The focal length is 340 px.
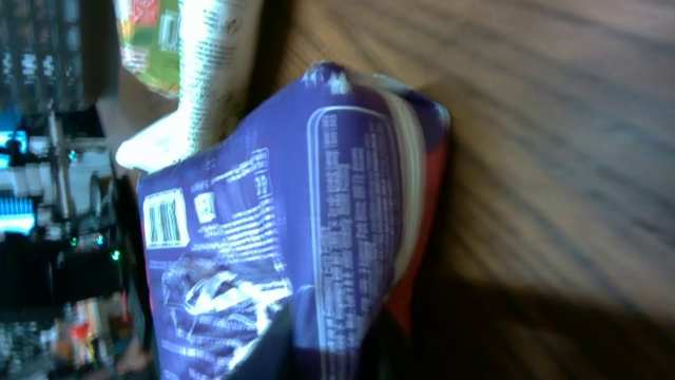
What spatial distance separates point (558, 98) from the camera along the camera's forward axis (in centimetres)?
8.2

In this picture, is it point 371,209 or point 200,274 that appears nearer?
point 371,209

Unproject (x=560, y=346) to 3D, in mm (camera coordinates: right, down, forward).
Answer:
(57, 40, 86)

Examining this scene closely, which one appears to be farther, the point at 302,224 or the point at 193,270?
the point at 193,270

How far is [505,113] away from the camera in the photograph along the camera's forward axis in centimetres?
9.1

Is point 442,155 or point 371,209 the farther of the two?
point 442,155

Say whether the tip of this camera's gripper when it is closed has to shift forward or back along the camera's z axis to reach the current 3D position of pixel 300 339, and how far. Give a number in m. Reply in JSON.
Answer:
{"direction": "back", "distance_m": 0.026}

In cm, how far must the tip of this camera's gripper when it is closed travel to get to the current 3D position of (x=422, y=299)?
3.8

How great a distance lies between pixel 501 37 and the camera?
0.296 feet

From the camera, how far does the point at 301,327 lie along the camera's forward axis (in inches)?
2.72

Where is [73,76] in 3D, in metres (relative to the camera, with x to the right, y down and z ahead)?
(-0.359, -0.154, 0.466)

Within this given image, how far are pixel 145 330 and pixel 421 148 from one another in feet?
1.448

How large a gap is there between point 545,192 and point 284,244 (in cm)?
6.6

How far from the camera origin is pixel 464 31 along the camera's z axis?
0.321 feet

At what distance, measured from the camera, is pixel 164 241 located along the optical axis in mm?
125

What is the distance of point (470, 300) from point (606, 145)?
0.181ft

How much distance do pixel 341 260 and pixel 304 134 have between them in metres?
0.027

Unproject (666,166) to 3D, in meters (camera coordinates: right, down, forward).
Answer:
(0.067, -0.004, 0.068)

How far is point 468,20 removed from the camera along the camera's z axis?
9.7 cm

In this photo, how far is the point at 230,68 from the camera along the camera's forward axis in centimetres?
14.5

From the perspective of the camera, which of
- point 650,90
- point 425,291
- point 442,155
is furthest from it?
point 425,291

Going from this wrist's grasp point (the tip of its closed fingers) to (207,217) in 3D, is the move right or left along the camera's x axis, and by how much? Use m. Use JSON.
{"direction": "left", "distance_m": 0.039}

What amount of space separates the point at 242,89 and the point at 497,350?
14.4cm

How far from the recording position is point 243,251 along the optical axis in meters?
0.096

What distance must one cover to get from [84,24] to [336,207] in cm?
53.5

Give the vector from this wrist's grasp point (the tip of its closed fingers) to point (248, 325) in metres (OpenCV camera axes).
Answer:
(-0.025, 0.005, 0.005)

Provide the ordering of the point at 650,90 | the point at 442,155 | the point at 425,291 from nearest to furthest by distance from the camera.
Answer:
1. the point at 650,90
2. the point at 442,155
3. the point at 425,291
